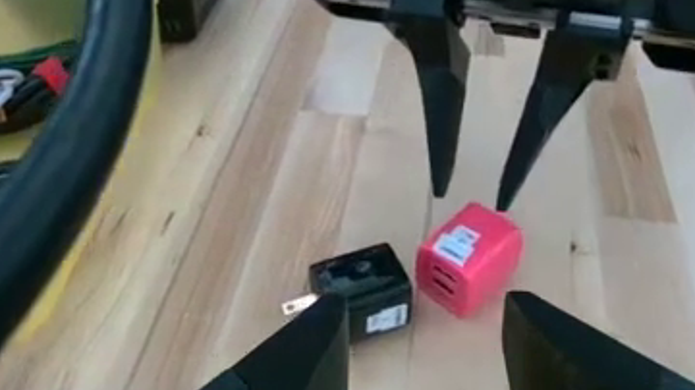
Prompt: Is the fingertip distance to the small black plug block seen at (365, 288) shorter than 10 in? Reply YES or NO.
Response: YES

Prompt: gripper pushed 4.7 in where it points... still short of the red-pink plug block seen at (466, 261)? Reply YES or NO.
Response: YES

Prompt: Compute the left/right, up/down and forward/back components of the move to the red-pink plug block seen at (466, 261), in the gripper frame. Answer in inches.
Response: 1.2 in right, 2.3 in down, 6.2 in forward

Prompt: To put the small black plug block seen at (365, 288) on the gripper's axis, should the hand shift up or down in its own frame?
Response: down

